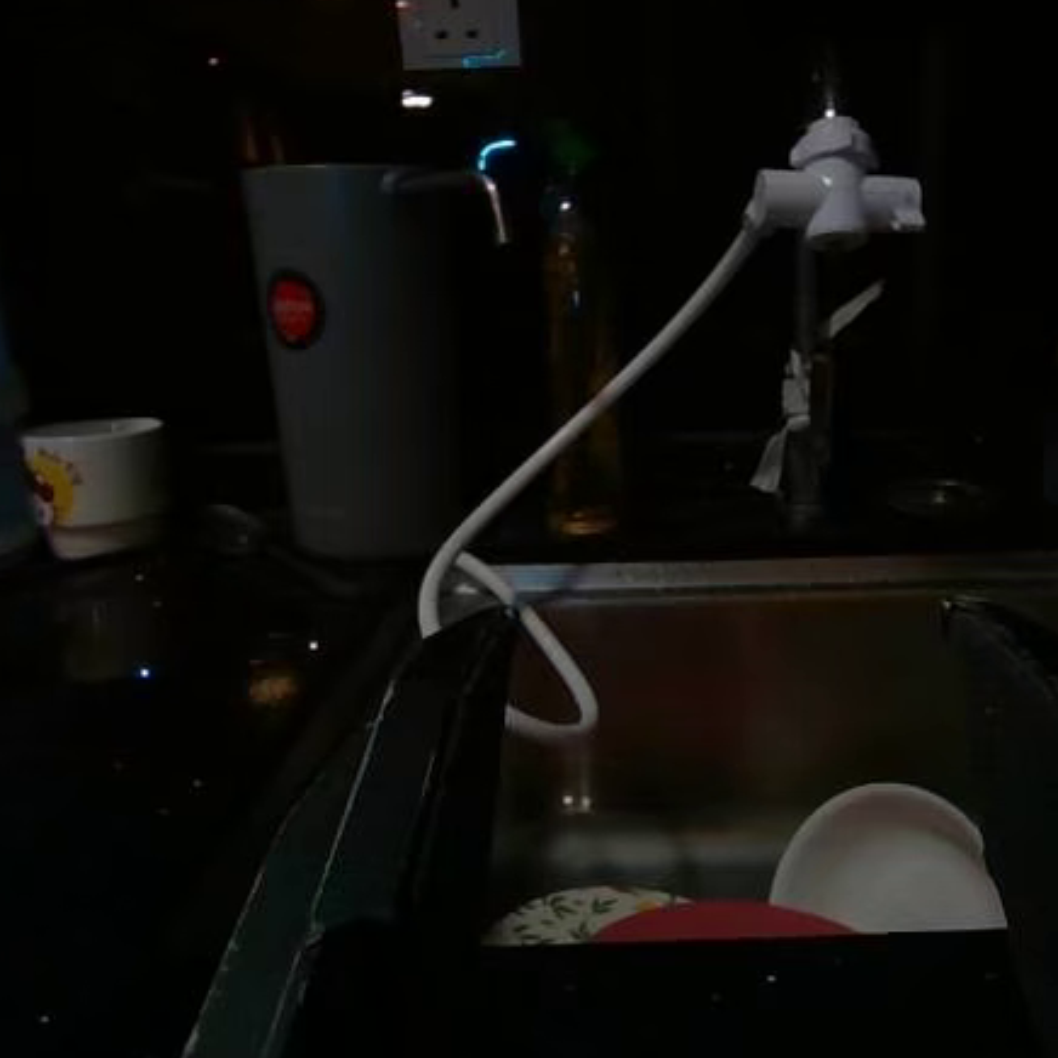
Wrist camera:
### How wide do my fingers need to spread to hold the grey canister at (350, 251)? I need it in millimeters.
approx. 107 millimeters

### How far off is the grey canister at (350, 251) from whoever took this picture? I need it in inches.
approx. 22.3 inches

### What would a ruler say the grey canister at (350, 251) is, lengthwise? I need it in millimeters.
approx. 233 millimeters

